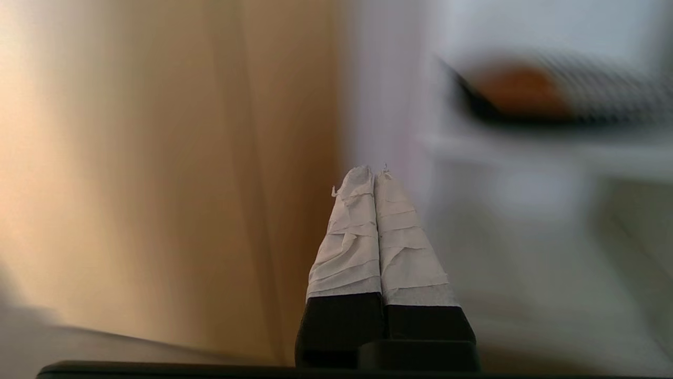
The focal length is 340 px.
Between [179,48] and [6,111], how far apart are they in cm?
40.3

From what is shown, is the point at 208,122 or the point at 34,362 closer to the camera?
the point at 208,122

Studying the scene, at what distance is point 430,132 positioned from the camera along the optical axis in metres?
0.801

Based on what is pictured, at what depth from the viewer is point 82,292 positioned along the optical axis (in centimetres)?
91.5

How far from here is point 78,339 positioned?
99.2 centimetres

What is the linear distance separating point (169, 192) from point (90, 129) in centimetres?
17.2

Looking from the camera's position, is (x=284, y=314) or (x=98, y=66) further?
(x=284, y=314)

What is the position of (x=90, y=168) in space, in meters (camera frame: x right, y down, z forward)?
(-0.487, -0.046, 0.657)

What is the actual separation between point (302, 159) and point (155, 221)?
1.204 feet

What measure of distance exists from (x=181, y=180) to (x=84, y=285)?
1.783ft

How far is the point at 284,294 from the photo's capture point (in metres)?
0.732

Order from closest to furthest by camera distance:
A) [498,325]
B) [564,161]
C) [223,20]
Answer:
[223,20] < [564,161] < [498,325]

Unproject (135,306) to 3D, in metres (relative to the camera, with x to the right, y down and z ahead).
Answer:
(-0.538, 0.299, 0.886)

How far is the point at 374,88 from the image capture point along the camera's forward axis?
60.1cm

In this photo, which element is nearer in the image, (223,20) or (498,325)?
(223,20)

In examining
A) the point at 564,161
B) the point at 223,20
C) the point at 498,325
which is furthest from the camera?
the point at 498,325

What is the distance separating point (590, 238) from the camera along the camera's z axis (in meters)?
0.721

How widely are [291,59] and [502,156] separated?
1.520 ft

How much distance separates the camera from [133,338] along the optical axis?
984 millimetres

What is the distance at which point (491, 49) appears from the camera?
3.449 ft

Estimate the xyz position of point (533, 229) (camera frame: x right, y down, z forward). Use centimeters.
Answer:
(41.7, 8.1, 73.5)

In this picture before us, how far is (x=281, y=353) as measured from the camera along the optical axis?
2.840ft

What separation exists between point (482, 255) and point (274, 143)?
1.753 ft
